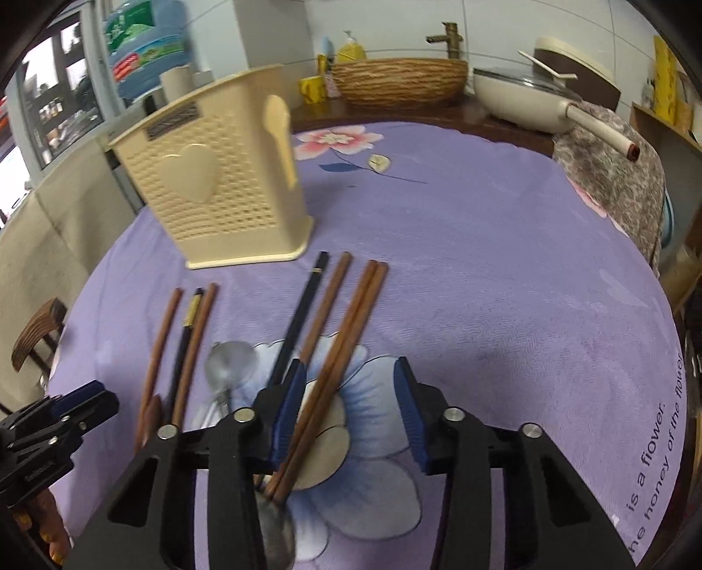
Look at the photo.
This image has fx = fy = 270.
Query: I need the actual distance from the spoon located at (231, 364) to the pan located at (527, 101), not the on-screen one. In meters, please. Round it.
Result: Around 0.64 m, point to point.
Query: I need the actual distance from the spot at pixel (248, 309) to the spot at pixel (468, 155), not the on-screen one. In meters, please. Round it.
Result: Around 0.33 m, point to point.
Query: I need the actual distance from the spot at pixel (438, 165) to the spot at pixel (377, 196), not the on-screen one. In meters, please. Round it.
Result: Around 0.10 m, point to point.
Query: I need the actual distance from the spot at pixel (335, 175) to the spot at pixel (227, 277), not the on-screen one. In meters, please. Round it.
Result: Around 0.18 m, point to point.
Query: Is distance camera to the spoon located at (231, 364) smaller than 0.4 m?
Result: yep
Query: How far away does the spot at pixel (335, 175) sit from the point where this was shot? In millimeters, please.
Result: 310 mm from the camera.
